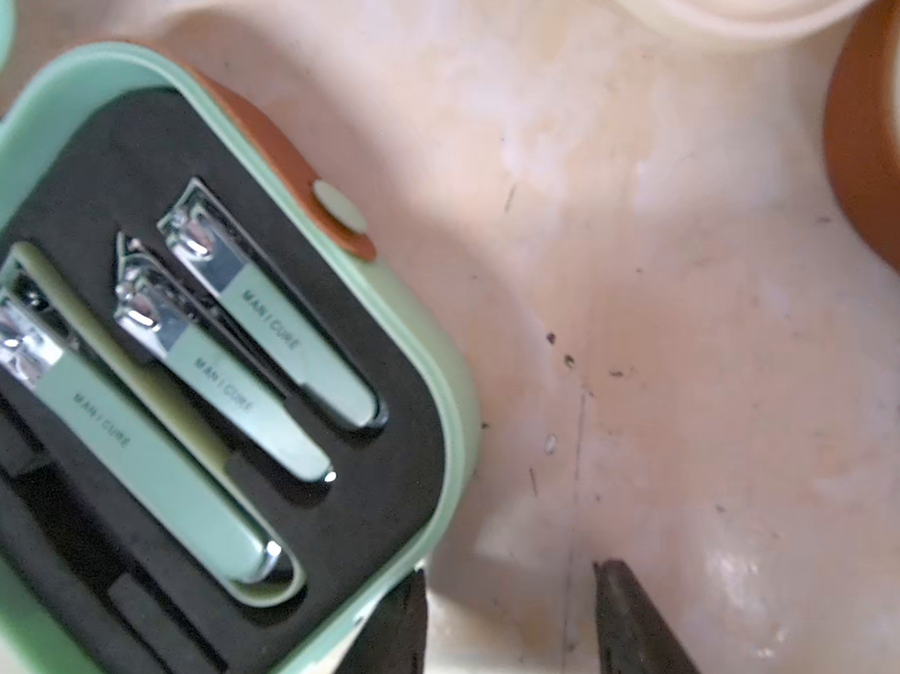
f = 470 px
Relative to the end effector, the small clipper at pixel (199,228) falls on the left.
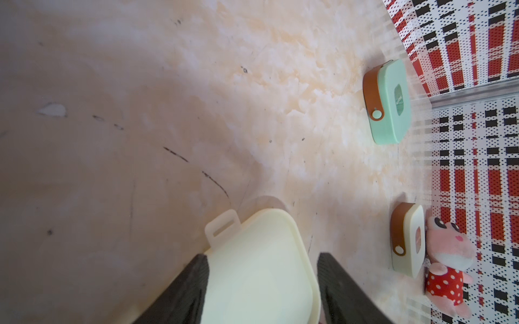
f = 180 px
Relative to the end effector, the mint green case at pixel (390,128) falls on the right.
